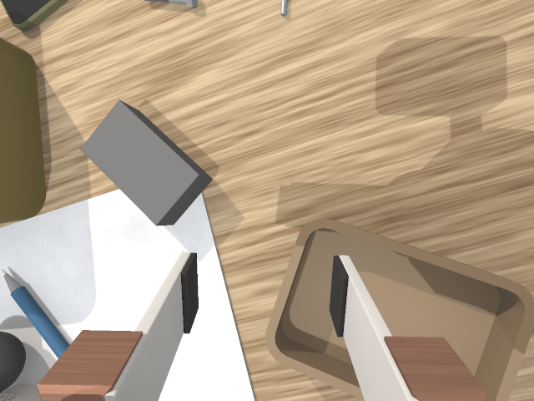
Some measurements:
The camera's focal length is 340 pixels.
sideways move to the block: 3.0 inches left
jaws-to-tray seen at column 404, row 304 translation: 3.3 inches right, then 2.0 inches down, then 2.6 inches forward
the pen in-plane gripper correction: 6.5 inches left, then 3.2 inches down
fingertips to the surface at column 65, row 345 along approach axis: 3.6 inches
